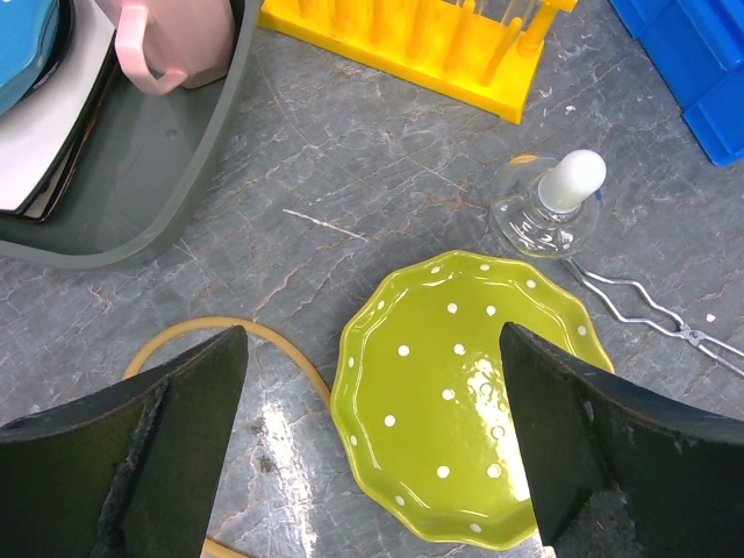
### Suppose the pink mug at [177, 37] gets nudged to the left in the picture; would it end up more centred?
no

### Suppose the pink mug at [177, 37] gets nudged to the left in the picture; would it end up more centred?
no

